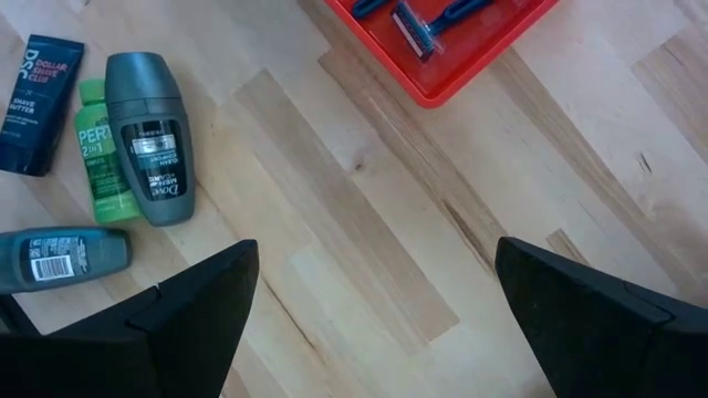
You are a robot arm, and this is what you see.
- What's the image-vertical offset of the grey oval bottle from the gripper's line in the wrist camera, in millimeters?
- 13 millimeters up
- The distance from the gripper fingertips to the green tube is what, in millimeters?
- Approximately 224 millimeters
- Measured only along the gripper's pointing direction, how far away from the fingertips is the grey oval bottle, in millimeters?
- Approximately 122 millimeters
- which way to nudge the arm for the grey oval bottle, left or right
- Left
